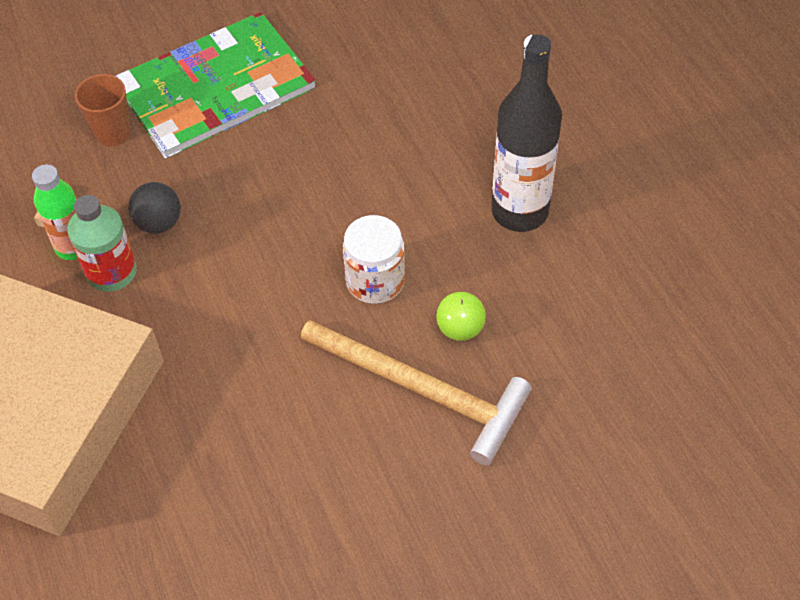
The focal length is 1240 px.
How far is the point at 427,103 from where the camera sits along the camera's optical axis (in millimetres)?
1731

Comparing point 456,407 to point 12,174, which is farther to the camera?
point 12,174

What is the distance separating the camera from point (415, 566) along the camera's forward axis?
1360 mm

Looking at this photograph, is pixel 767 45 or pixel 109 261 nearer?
pixel 109 261

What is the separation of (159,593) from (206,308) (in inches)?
14.56

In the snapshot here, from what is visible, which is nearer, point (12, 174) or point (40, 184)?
point (40, 184)

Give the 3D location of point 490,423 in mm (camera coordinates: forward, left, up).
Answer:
(1428, -104, -143)

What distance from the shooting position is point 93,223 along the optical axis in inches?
58.12

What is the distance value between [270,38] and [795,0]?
2.548 ft

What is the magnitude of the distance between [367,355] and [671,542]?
0.410 metres

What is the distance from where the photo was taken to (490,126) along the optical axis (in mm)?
1706

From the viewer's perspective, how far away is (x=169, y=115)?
170.7 centimetres

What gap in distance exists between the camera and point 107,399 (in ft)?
4.571

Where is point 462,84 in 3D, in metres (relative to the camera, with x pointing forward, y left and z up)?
(1.750, -0.088, 0.305)

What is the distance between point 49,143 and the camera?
170.2 cm

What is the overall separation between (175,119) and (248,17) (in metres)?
0.215

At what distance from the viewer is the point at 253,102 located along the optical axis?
67.62 inches
